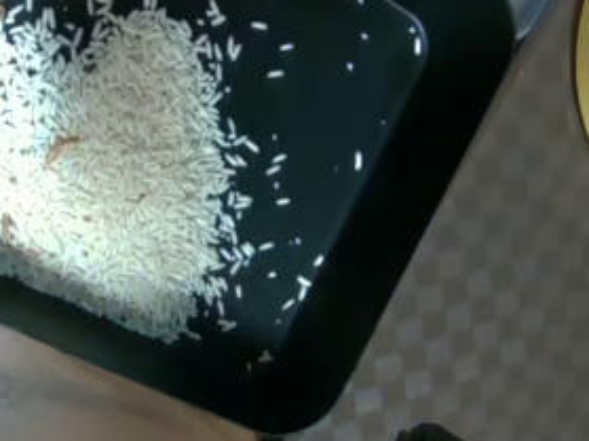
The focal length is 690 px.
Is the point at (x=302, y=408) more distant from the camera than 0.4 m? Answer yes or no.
No.

